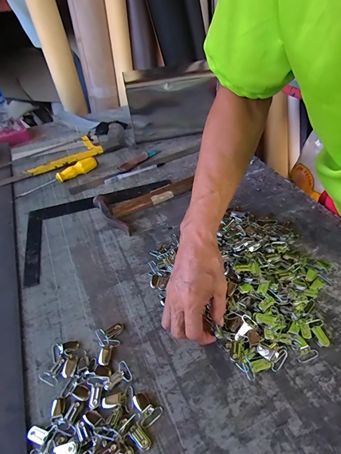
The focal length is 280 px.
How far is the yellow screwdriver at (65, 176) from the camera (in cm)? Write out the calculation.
Opposite edges: (16, 195), (97, 165)
True size across the view ~ 20.2 cm
Apparent size = sqrt((97 - 16)**2 + (195 - 165)**2) = 86 px
Distance = focal length * true size / apparent size = 280 * 20.2 / 86 = 65.8 cm
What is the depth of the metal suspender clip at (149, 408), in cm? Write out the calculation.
Opposite edges: (132, 397), (157, 420)
True size across the view ~ 3.9 cm
Apparent size = sqrt((157 - 132)**2 + (420 - 397)**2) = 34 px
Distance = focal length * true size / apparent size = 280 * 3.9 / 34 = 32.1 cm
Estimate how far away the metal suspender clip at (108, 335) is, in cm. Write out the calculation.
Opposite edges: (96, 330), (124, 330)
True size across the view ~ 3.8 cm
Apparent size = 124 - 96 = 28 px
Distance = focal length * true size / apparent size = 280 * 3.8 / 28 = 38.0 cm
